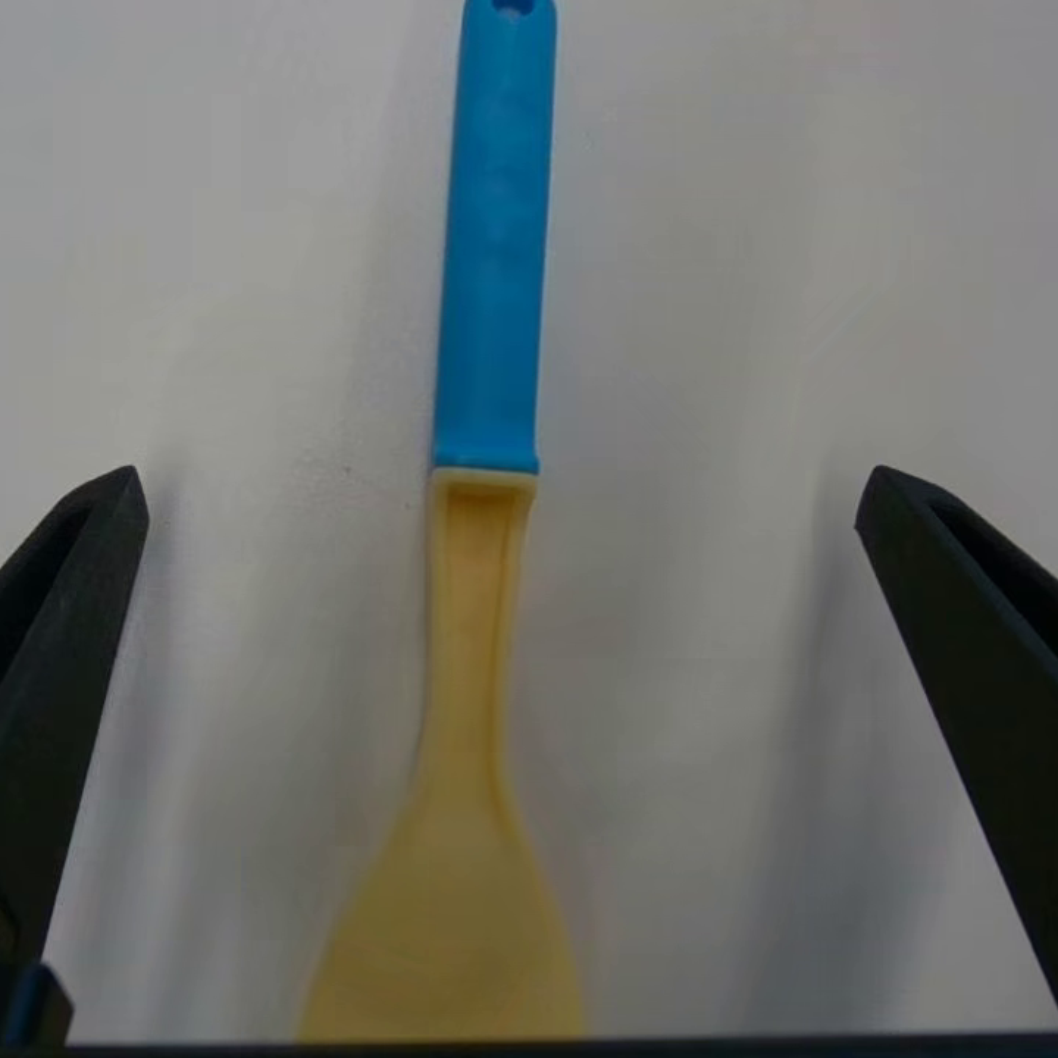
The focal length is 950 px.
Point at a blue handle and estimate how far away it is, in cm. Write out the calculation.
Position in the image: (491, 259)
Edge pixels: (447, 232), (544, 236)
Size in pixels = √((544 - 447)² + (236 - 232)²) = 97 px
Physical size ≈ 1.4 cm
Depth = focal length · physical size / size in pixels = 950 · 1.4 / 97 = 13.7 cm
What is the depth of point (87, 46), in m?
0.144
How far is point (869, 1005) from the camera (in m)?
0.143
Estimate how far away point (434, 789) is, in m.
0.133
